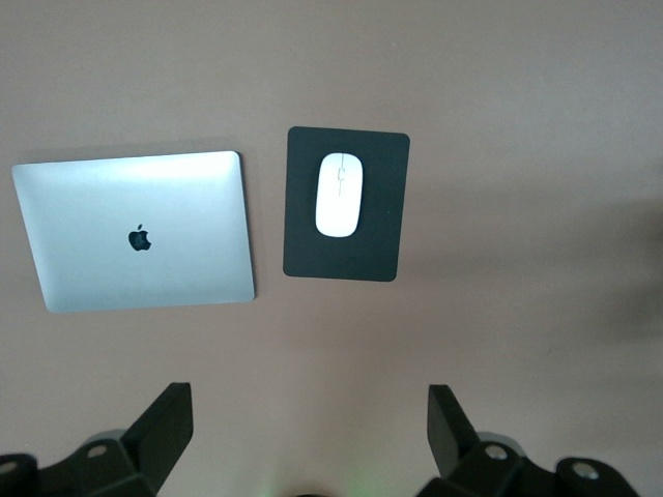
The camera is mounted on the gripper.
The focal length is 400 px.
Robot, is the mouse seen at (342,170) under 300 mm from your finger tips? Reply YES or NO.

NO

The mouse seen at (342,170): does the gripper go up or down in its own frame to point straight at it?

up

